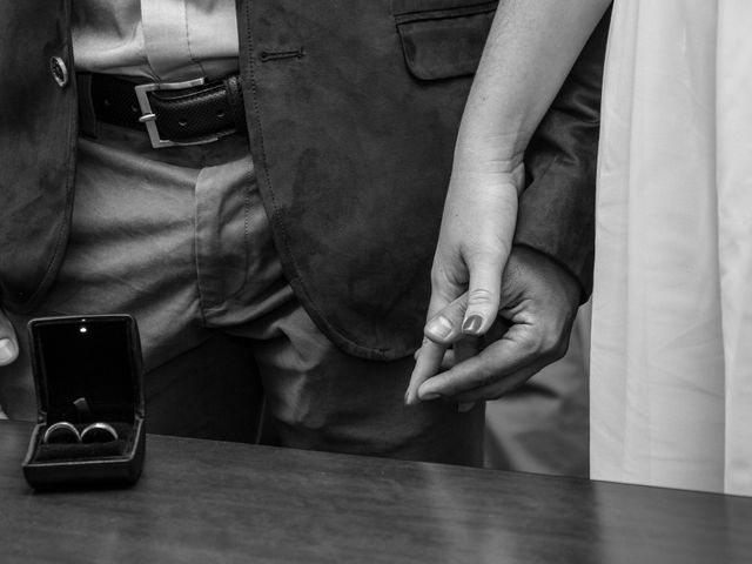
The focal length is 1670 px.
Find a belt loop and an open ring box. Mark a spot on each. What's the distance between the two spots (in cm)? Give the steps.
Belt loop: at (86, 106), depth: about 118.7 cm
Open ring box: at (85, 398), depth: about 93.1 cm
Gap across the image: about 19.5 cm
Depth gap = 118.7 - 93.1 = 25.6 cm
Total distance = sqrt(gap across the image^2 + depth gap^2) = sqrt(19.5^2 + 25.6^2) = 32.2 cm
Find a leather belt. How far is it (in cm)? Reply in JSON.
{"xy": [167, 107], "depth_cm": 115.3}
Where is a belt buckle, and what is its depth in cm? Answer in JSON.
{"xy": [152, 116], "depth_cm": 116.5}
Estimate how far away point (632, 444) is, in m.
0.990
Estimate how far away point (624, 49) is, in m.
0.990
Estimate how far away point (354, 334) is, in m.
1.180
